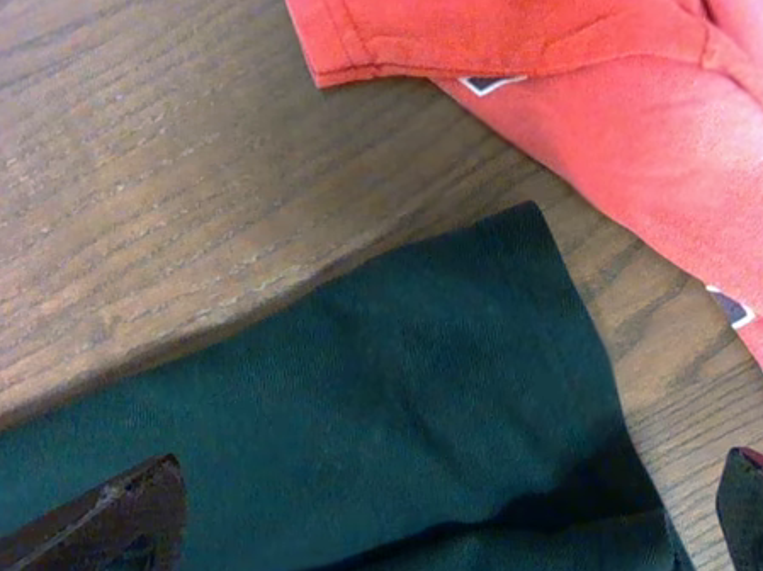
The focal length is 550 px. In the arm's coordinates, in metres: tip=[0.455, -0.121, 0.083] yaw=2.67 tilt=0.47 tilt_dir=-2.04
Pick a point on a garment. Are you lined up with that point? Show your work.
Garment: pixel (393, 432)
Spot straight below the gripper: (448, 414)
Offset right in the picture ≈ -0.018 m
Offset up in the picture ≈ -0.007 m
Picture right, in the arm's axes = (cos(yaw), sin(yaw)) = (cos(2.67), sin(2.67)) = (-0.891, 0.454)
Picture up, in the arm's axes = (-sin(yaw), cos(yaw)) = (-0.454, -0.891)
Move = offset right × picture right + offset up × picture up = -0.018 × (-0.891, 0.454) + (-0.007) × (-0.454, -0.891) = (0.019, -0.002) m
Target = tip + move = (0.455, -0.121) + (0.019, -0.002) = (0.474, -0.123) m
Length of the move = √(0.019² + (-0.002)²) = 0.019 m
Lined up (within 0.02 m)? 0.019 < 0.02, so yes
